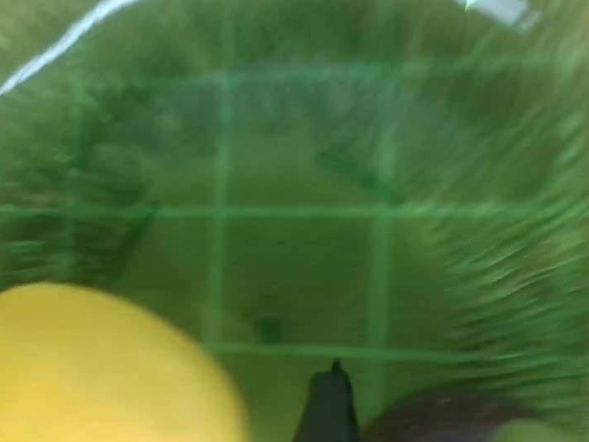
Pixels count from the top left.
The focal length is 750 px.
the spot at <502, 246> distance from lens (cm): 20.6
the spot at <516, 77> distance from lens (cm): 19.8
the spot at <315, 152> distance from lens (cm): 22.4
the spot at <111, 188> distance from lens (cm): 23.5
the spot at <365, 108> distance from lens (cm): 21.9
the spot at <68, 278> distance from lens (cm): 23.2
